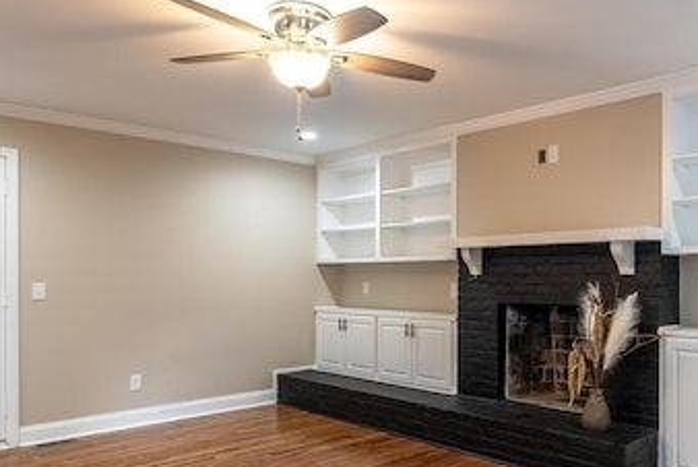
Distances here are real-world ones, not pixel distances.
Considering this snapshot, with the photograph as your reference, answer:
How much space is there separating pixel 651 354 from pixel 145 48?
346cm

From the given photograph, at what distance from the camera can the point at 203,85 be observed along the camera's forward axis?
443 centimetres

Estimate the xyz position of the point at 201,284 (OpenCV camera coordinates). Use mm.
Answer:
(-1290, 469, 6065)

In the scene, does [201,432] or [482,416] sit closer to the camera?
[482,416]

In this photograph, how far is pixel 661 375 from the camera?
3642 mm

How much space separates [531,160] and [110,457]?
145 inches

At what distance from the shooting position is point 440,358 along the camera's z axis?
5308mm

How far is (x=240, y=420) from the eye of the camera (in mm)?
5700

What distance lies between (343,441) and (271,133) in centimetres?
271

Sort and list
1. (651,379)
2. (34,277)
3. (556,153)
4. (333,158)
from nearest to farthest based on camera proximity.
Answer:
(651,379) < (556,153) < (34,277) < (333,158)

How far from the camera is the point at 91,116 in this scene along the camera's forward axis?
550 cm

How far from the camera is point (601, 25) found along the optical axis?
9.95 ft

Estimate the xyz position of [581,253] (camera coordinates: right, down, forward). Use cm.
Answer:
(162, 14, 419)

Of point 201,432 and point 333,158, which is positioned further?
point 333,158

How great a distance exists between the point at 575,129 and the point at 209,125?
3.00m

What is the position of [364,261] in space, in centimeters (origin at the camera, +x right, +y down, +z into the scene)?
(18, 28, 618)

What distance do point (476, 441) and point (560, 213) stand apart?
173 centimetres

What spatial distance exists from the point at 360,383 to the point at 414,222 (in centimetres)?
154

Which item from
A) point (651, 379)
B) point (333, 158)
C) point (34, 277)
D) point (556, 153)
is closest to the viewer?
point (651, 379)

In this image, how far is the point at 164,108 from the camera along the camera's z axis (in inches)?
202

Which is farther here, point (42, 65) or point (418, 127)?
point (418, 127)

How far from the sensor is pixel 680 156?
372cm

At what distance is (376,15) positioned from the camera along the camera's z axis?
8.06 ft
